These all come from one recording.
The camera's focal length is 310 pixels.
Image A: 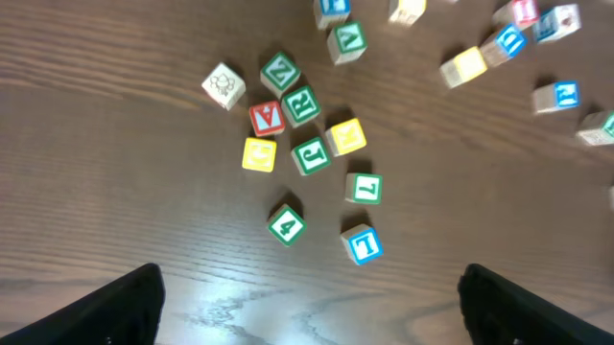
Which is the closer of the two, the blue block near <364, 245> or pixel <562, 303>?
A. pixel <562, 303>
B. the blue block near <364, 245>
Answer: B. the blue block near <364, 245>
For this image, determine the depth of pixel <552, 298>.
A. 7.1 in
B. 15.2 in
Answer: B. 15.2 in
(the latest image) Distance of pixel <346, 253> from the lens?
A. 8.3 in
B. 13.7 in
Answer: B. 13.7 in
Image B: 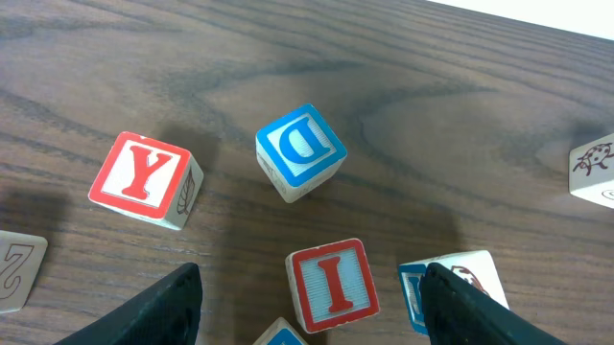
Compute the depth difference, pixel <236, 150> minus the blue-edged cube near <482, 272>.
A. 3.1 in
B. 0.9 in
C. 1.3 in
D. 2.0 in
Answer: C. 1.3 in
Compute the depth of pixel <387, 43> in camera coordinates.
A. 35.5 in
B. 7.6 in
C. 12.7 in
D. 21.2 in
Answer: B. 7.6 in
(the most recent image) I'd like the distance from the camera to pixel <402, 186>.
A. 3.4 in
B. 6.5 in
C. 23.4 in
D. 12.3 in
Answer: B. 6.5 in
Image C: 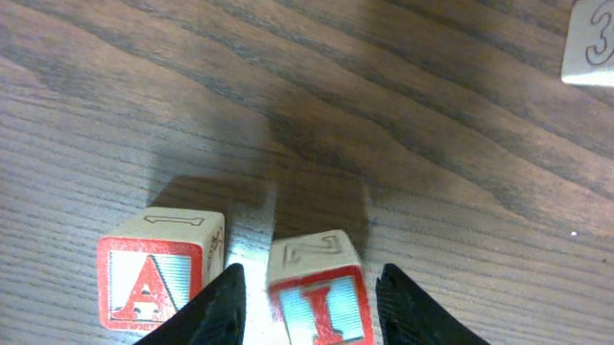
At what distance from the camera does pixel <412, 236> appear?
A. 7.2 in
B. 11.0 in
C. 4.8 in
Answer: C. 4.8 in
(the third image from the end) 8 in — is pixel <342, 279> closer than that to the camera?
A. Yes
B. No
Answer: B. No
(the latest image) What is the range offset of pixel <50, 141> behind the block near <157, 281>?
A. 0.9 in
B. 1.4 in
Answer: A. 0.9 in
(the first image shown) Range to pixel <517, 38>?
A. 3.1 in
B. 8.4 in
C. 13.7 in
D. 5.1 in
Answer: C. 13.7 in
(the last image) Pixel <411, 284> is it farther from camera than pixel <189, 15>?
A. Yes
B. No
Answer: B. No
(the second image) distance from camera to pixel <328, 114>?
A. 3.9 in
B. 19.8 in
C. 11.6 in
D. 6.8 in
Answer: D. 6.8 in
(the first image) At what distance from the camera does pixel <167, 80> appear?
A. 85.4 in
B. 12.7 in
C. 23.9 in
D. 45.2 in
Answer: B. 12.7 in
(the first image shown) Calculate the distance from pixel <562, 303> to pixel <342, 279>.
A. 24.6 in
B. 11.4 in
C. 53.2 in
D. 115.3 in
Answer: B. 11.4 in
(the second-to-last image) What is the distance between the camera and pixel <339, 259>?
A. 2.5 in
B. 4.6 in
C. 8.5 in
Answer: B. 4.6 in
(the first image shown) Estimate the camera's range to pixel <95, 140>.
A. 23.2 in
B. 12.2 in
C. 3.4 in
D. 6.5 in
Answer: B. 12.2 in
